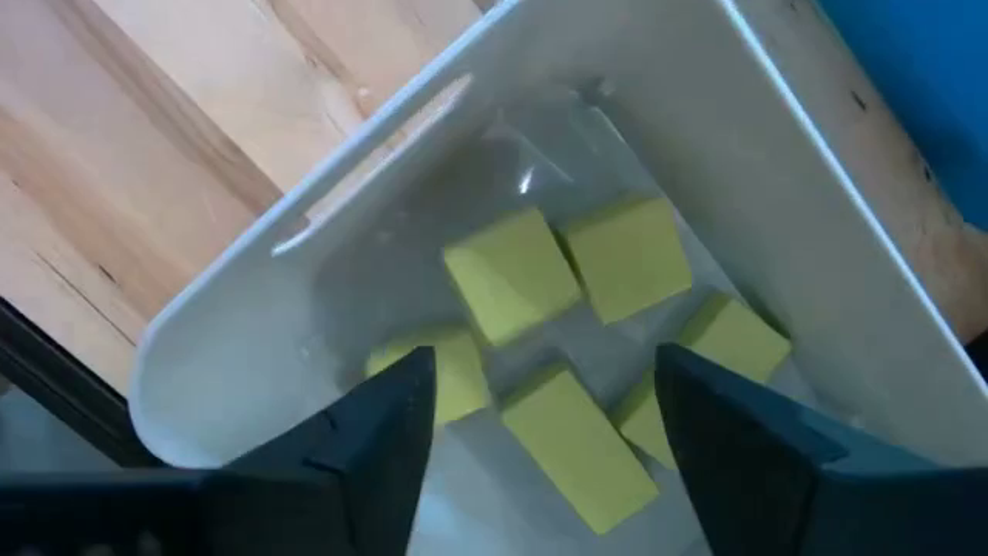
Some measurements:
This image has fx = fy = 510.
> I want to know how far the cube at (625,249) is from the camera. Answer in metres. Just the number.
0.158
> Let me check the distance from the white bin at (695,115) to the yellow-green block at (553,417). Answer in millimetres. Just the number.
110
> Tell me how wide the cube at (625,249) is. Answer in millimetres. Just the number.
33
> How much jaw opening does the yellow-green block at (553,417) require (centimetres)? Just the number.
2.9
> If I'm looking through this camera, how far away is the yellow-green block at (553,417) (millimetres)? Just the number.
180
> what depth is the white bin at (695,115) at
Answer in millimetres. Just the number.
124
